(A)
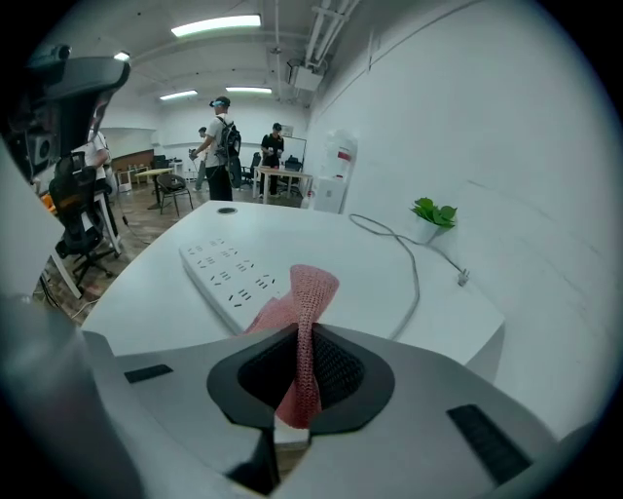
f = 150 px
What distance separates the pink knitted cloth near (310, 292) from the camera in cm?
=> Approx. 11.6 centimeters
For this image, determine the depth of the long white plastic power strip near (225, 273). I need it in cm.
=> Approx. 17.9 centimeters
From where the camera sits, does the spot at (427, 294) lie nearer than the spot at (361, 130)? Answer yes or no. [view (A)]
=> Yes
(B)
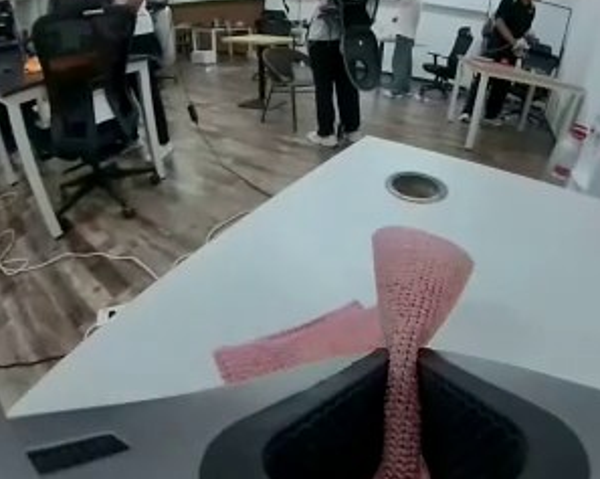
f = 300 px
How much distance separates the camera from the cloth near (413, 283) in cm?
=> Approx. 11.2 centimeters
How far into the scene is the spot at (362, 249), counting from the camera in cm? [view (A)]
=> Approx. 38.2 centimeters
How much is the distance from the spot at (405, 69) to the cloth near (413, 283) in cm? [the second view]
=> Approx. 408.0 centimeters
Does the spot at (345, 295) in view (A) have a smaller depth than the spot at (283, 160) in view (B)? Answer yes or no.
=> Yes
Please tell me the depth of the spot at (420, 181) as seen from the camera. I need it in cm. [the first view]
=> Approx. 60.0 centimeters
